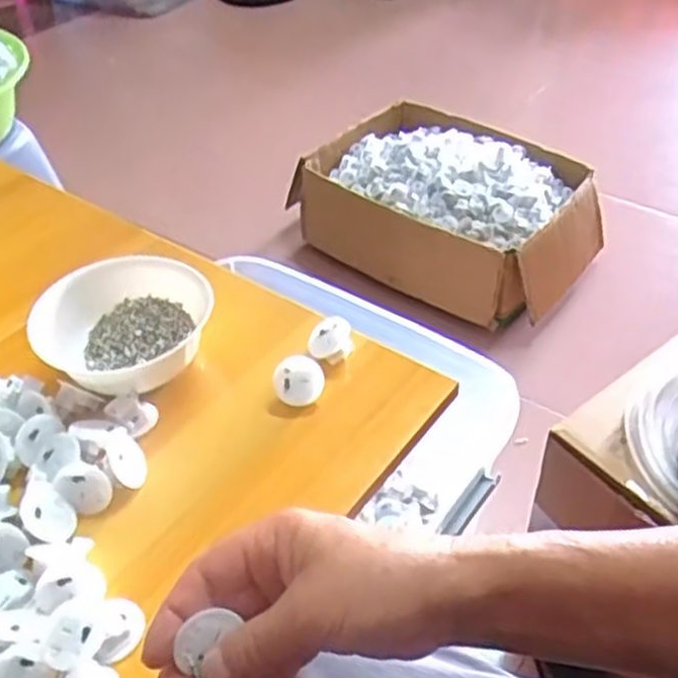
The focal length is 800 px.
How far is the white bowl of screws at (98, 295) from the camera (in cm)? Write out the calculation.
Endpoints: (26, 319), (209, 319)
Real size ~ 12.8 cm
Apparent size = 209 - 26 = 183 px
Distance = focal length * real size / apparent size = 800 * 12.8 / 183 = 56.0 cm
